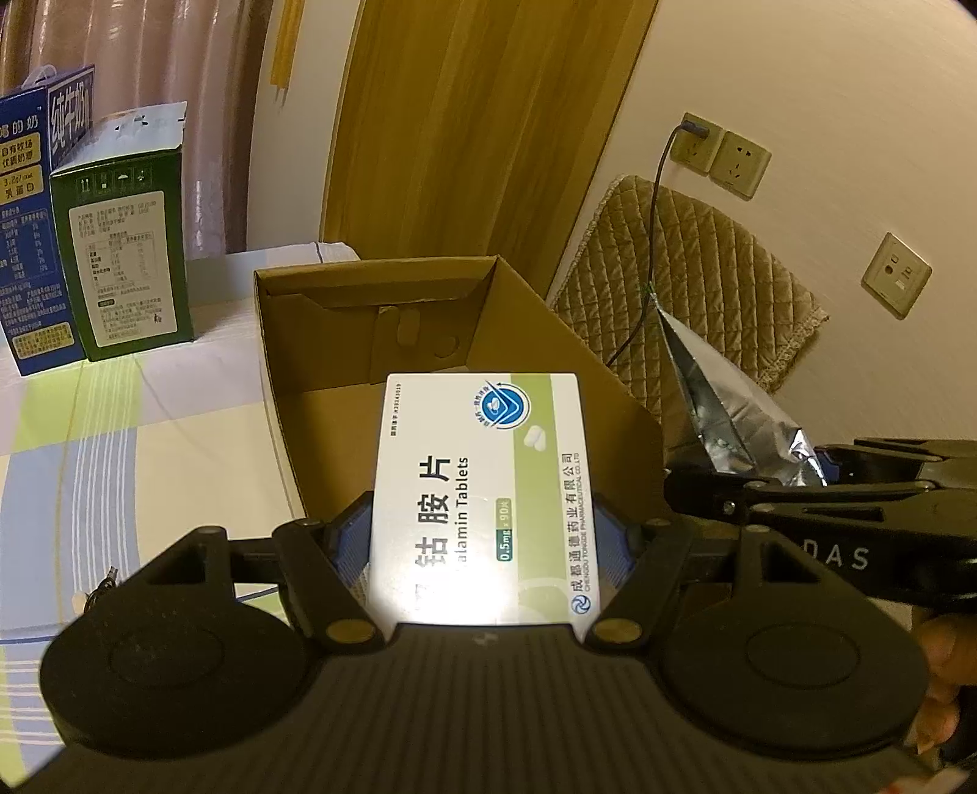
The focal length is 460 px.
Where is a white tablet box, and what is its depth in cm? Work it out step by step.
Location: (482, 495)
Edges: (374, 505), (593, 504)
Span in the image = sqrt((593 - 374)**2 + (505 - 504)**2) = 219 px
Physical span ~ 6.9 cm
Distance from the camera = focal length * physical span / span in the image = 460 * 6.9 / 219 = 14.5 cm
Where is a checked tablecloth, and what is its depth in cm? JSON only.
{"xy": [152, 463], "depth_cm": 29.2}
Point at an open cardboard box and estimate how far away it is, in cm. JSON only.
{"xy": [610, 391], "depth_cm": 30.8}
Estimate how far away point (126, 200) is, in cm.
26.5
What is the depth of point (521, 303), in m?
0.38
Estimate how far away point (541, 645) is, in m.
0.06
